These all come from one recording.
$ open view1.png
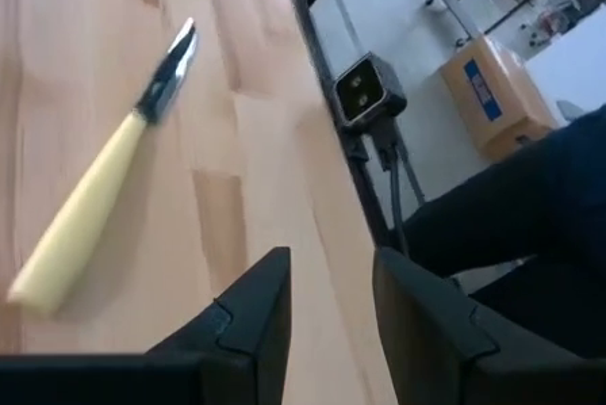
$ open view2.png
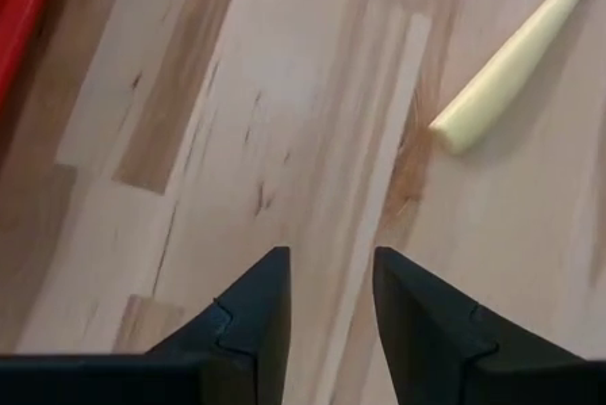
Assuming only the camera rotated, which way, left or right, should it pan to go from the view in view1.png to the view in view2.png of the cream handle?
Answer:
left
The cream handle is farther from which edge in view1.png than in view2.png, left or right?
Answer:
right
